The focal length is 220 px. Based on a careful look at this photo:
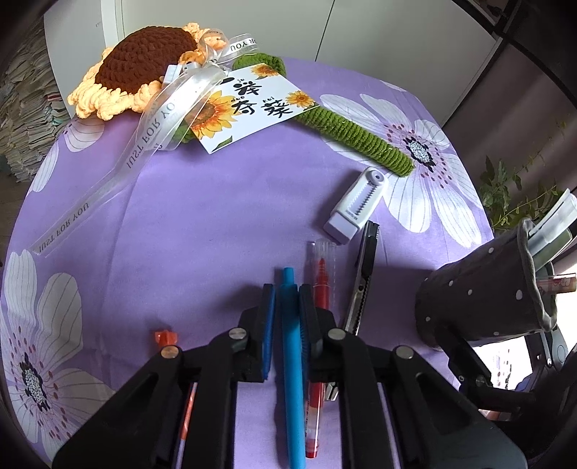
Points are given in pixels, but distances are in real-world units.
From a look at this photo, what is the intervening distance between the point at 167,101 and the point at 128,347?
165 millimetres

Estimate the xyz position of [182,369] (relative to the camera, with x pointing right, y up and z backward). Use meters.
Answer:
(-0.038, -0.048, -0.061)

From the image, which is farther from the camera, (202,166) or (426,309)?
(202,166)

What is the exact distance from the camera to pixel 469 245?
18.2cm

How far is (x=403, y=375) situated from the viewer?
54mm

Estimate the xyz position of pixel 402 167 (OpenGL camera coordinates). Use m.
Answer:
(0.108, 0.065, -0.185)

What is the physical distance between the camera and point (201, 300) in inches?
4.62

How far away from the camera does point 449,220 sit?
0.19 metres

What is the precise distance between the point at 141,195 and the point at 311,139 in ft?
0.51

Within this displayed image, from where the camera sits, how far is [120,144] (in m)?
0.15

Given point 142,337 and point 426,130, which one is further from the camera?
point 426,130

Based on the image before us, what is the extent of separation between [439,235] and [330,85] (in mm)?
241

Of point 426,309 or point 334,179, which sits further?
point 334,179

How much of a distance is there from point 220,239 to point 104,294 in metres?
0.09

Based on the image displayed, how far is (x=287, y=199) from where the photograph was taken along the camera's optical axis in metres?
0.16

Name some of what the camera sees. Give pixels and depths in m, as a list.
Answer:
- blue pen [292, 361]: 0.107 m

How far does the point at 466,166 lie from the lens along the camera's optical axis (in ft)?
1.92

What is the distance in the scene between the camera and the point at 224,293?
12.2 centimetres
